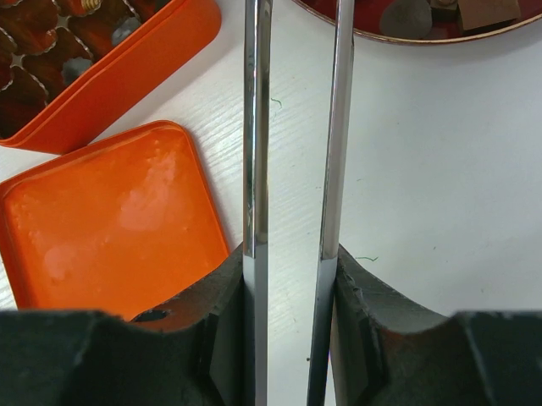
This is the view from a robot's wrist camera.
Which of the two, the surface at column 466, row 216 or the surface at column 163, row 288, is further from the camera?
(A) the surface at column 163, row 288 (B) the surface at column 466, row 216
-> A
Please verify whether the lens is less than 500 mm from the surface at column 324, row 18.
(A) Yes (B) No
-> A
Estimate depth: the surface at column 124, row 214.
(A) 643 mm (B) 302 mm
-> B
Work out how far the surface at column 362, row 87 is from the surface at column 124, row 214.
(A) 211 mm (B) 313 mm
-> A
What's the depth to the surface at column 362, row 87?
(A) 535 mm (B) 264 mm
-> B
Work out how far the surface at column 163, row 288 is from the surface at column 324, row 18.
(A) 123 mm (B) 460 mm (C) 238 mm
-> C
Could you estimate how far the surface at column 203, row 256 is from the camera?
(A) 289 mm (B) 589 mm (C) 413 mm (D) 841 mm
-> A
